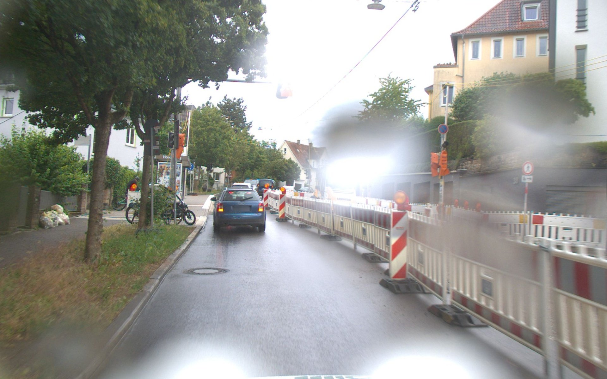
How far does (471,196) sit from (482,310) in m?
17.4

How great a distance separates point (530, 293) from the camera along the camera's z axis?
4.68 meters

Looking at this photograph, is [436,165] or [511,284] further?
[436,165]

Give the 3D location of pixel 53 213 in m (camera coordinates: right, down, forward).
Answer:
(-8.07, 0.83, 16.19)

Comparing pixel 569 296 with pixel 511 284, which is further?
pixel 511 284

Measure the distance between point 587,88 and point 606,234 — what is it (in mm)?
5179

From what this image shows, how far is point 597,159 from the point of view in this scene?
17810mm

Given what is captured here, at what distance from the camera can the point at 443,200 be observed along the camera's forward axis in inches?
846

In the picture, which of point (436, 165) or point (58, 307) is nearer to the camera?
point (58, 307)

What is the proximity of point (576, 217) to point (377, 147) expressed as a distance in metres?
24.5

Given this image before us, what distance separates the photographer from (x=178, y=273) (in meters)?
8.76

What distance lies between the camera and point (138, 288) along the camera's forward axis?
277 inches

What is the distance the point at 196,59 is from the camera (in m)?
13.0

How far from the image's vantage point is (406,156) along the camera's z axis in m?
31.1

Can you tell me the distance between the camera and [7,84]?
6958mm

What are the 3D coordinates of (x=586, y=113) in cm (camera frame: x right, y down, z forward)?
(1024, -256, 1878)

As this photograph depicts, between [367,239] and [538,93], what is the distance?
10.9m

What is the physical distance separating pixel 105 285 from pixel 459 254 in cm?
465

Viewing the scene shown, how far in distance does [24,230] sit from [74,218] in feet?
15.7

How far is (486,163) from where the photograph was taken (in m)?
21.6

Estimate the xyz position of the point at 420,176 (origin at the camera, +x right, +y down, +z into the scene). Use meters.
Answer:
(6.08, -0.53, 27.59)

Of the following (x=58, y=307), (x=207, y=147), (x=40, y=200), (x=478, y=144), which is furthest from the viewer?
(x=207, y=147)

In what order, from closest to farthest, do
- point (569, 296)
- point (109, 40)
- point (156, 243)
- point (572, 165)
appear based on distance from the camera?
point (569, 296), point (109, 40), point (156, 243), point (572, 165)
